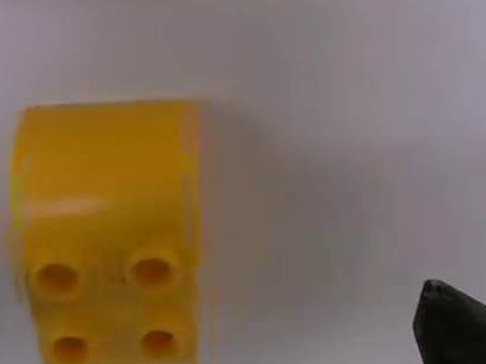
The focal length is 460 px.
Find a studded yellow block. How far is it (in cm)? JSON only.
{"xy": [104, 249], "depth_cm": 7.7}
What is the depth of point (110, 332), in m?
0.084
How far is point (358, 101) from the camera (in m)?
0.093
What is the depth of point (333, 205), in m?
0.103
